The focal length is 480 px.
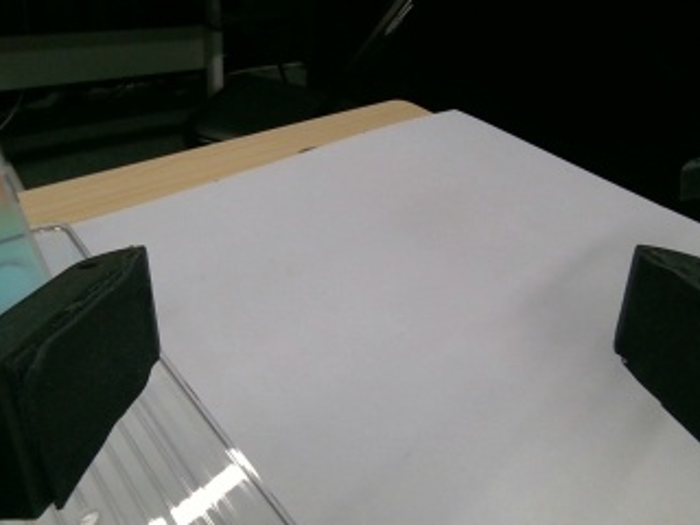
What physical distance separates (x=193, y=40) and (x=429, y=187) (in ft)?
4.89

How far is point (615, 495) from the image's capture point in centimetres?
26.4

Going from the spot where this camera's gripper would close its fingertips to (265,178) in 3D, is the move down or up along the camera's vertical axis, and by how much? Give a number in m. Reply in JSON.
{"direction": "up", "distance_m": 0.084}

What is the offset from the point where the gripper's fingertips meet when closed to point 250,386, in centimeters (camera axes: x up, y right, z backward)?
(-7.2, -7.1, -17.4)

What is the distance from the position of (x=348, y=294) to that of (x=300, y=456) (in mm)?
133

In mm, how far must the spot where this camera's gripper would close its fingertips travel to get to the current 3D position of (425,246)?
313

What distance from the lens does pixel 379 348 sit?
0.32 meters

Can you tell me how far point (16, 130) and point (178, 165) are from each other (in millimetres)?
1615

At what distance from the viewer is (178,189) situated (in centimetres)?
46.5

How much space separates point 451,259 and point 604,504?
21.1 cm

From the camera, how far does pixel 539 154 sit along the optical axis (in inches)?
23.93

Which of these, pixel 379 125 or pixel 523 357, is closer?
pixel 523 357

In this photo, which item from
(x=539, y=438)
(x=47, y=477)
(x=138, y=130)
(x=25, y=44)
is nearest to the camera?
(x=47, y=477)

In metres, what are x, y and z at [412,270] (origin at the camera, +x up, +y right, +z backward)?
(-0.006, 0.052, -0.392)

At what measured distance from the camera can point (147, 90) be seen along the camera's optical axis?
209.6cm

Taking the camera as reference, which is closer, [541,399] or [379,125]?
[541,399]

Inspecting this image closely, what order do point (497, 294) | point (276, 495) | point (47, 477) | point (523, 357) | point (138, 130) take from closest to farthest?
point (47, 477), point (276, 495), point (523, 357), point (497, 294), point (138, 130)

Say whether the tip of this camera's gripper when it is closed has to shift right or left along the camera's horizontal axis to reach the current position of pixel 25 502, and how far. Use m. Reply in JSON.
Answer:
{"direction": "left", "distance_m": 0.053}

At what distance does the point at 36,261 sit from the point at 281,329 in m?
0.15

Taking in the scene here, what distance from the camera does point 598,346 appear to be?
354 millimetres

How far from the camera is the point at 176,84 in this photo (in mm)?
2191

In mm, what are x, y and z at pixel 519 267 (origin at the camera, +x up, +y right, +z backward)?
(-5, 149, -415)

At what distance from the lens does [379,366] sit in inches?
12.24

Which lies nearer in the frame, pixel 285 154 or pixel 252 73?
pixel 285 154

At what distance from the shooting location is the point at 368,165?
51.4 cm

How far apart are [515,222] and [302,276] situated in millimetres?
233

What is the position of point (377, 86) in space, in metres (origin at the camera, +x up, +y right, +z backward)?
(0.465, 0.073, -1.250)
